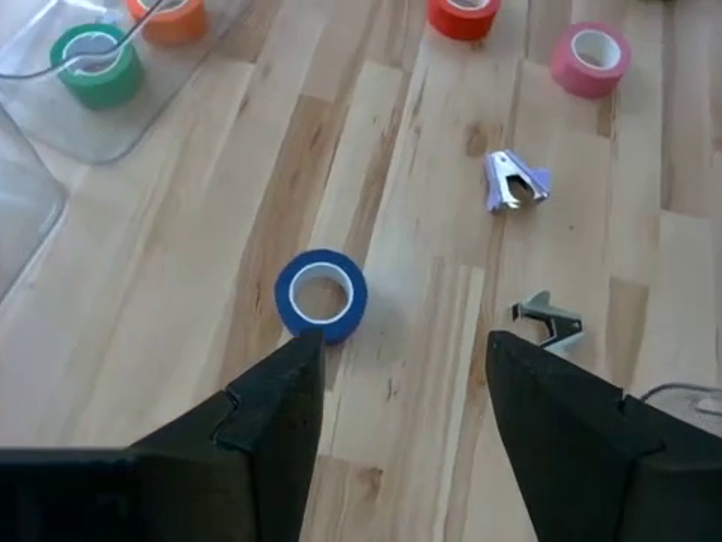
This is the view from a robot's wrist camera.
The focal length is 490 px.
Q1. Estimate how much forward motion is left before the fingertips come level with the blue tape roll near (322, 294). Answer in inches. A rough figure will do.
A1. about 9 inches

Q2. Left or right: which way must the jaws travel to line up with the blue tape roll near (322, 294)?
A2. left

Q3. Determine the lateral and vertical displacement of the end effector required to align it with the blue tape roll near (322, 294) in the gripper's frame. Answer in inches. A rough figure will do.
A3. left by 2 inches; down by 3 inches

